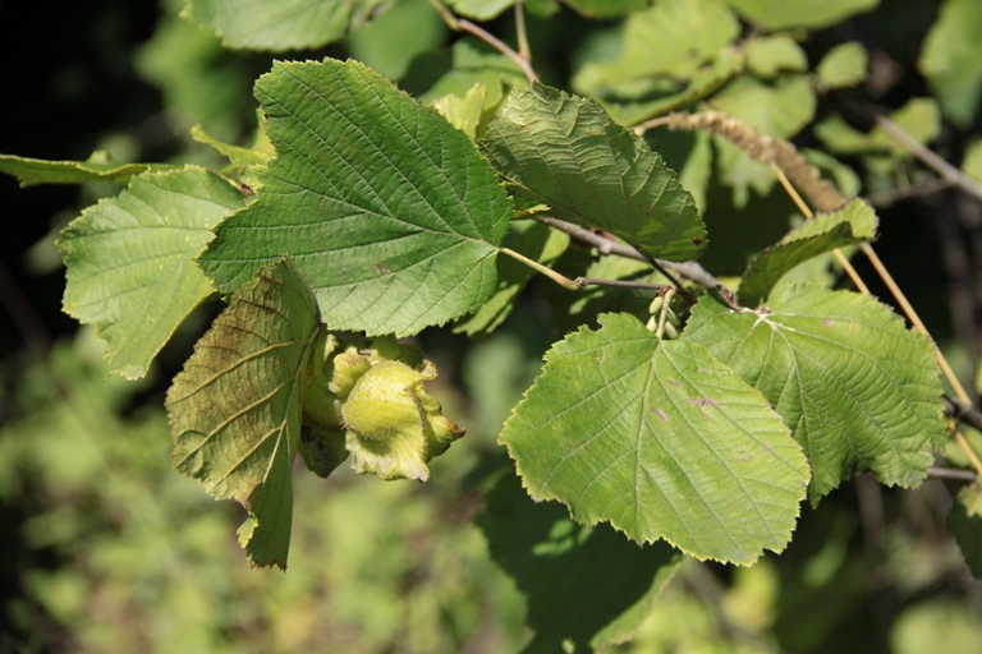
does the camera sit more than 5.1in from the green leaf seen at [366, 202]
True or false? True
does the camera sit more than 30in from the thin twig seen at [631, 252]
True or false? False
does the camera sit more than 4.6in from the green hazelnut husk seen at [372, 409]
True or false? True
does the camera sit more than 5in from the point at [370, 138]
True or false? True
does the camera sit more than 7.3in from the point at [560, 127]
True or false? True
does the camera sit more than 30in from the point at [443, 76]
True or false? False
